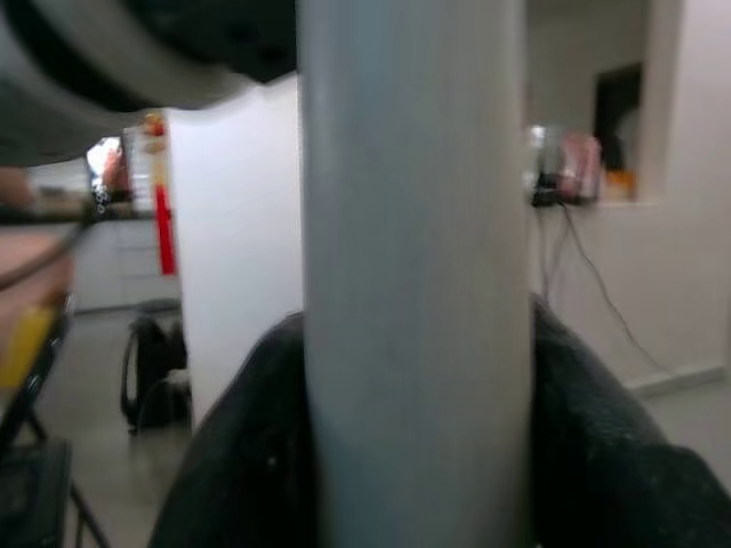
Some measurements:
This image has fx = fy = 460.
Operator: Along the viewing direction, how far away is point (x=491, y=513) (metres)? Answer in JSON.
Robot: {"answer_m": 0.063}
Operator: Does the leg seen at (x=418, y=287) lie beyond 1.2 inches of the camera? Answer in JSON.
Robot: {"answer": true}
